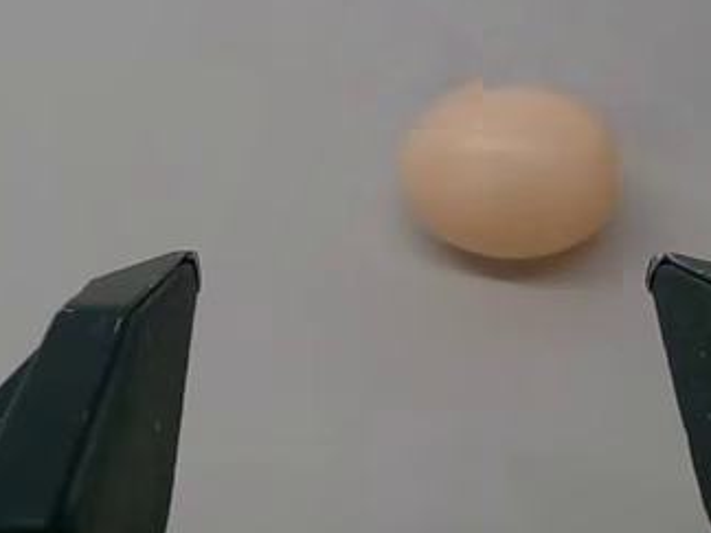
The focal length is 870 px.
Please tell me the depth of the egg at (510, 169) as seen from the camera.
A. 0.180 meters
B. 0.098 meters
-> A.
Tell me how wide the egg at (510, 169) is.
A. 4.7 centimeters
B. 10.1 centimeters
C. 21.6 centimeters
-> A.
